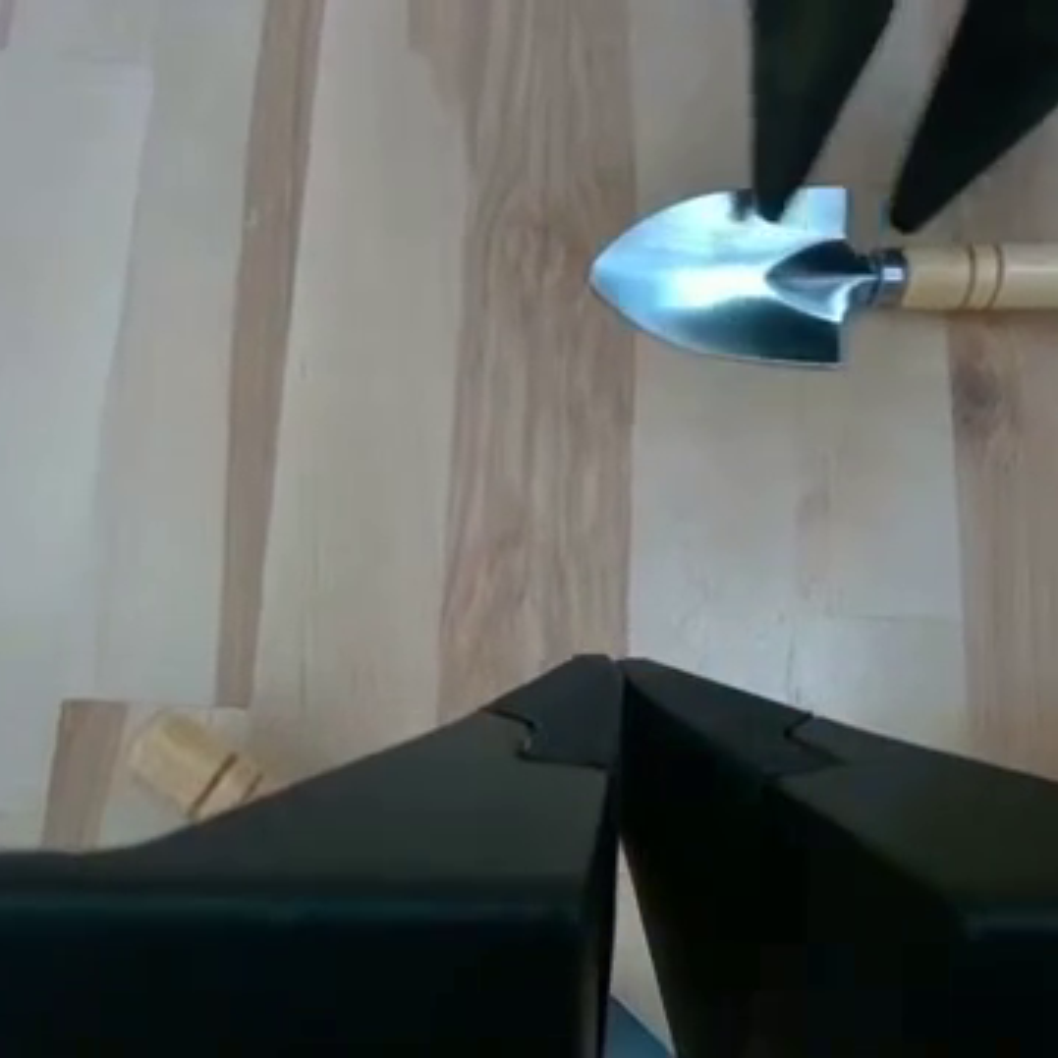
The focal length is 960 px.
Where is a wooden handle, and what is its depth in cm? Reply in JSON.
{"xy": [985, 275], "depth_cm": 25.9}
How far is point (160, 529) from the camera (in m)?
0.23
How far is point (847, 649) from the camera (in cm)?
24.1
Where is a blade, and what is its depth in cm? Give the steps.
Pixel: (685, 275)
Opposite edges: (593, 277), (867, 277)
Span in the image = 867 - 593 = 274 px
Physical span: about 7.3 cm
Depth = focal length * physical span / span in the image = 960 * 7.3 / 274 = 25.6 cm
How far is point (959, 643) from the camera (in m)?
0.24
